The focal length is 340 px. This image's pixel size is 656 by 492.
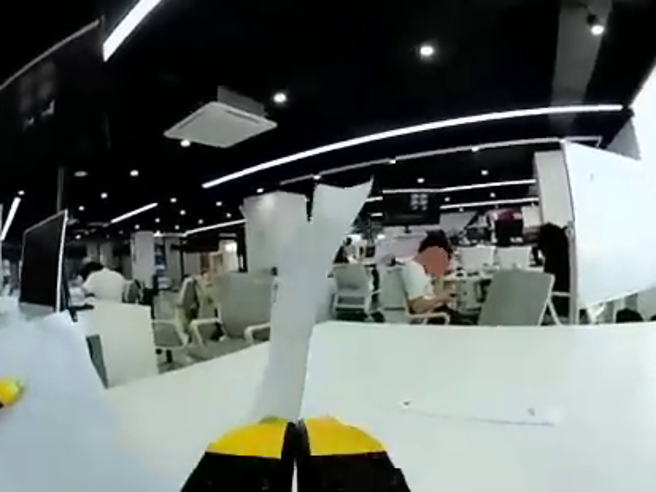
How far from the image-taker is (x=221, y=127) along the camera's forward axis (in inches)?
133.18

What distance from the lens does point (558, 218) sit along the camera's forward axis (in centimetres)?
443.0

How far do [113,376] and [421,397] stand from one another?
2.023 meters

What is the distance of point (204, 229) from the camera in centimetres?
495.2

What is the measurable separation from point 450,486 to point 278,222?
5.448 m

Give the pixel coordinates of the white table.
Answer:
[613, 442]

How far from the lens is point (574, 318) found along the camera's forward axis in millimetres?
898

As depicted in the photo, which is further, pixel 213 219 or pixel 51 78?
pixel 213 219

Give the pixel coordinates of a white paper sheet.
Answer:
(305, 300)

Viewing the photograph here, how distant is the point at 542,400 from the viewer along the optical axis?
40.3cm

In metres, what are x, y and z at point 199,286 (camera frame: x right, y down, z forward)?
(-1.094, 0.339, 2.698)

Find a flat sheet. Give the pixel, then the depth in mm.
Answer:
(461, 408), 435 mm

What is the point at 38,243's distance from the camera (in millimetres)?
646

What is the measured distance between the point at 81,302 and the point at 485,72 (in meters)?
4.328

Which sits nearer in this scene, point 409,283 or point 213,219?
point 409,283

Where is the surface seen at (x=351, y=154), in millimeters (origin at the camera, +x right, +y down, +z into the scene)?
(396, -1461, 5229)

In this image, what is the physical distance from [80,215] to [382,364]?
17.636ft

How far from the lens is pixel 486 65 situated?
2.802 meters

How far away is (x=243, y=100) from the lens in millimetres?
3181
